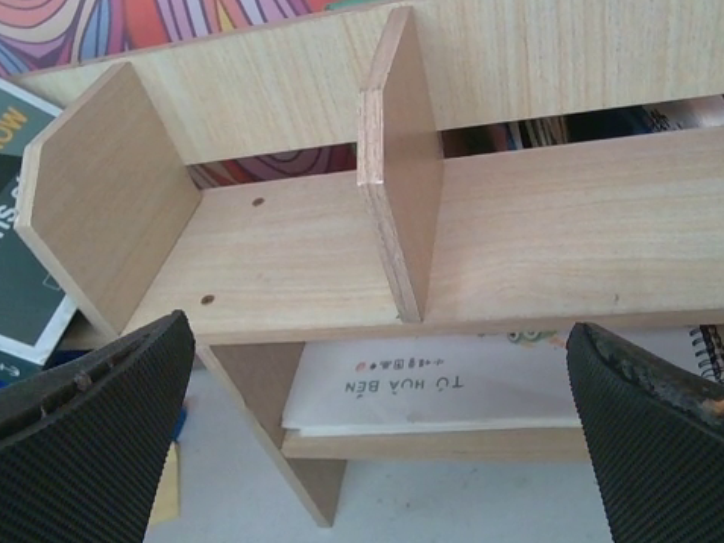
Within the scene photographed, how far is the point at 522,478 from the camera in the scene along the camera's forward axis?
0.49 meters

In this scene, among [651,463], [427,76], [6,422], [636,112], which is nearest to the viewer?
[6,422]

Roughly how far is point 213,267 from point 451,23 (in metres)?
0.21

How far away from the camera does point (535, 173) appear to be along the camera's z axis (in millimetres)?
365

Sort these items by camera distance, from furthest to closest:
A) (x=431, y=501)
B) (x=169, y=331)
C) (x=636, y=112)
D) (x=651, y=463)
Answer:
(x=431, y=501)
(x=636, y=112)
(x=169, y=331)
(x=651, y=463)

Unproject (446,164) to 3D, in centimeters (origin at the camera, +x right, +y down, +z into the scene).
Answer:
(5.7, -7.1, 39.8)

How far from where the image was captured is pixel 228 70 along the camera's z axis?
14.77 inches

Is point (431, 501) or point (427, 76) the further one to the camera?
point (431, 501)

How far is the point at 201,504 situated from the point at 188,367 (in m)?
0.46

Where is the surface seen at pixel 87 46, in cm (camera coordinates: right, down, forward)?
(-31.0, -25.5, 68.3)

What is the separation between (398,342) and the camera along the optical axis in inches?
17.58

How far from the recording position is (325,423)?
0.42m

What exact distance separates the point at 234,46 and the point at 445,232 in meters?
0.17

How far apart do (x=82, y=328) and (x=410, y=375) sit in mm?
213

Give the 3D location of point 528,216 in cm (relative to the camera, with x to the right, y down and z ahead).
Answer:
(9.5, -3.1, 33.7)

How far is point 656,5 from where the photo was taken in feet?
0.98

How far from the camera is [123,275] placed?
369 millimetres

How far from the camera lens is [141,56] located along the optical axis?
38.0 centimetres

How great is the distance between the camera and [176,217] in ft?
1.39

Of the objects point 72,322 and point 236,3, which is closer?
point 72,322

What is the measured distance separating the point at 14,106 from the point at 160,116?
0.09 m

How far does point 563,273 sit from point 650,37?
13.8 cm

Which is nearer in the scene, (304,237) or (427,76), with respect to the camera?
(427,76)
